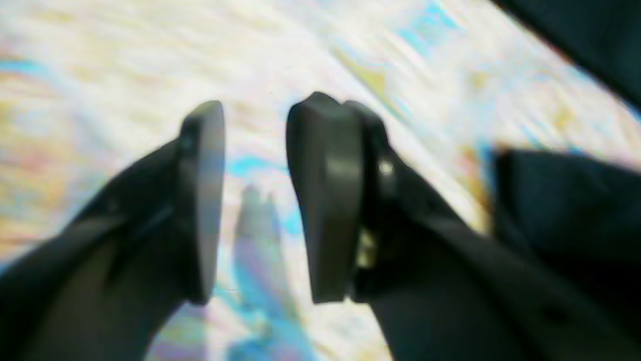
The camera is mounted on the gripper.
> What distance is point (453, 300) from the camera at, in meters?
0.074 meters
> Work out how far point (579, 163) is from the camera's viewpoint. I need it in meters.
0.215 meters
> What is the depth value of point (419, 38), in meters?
0.220 meters
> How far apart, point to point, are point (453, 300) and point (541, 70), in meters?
0.187 meters
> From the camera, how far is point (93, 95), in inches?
7.4 inches
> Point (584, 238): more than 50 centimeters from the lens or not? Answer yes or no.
No
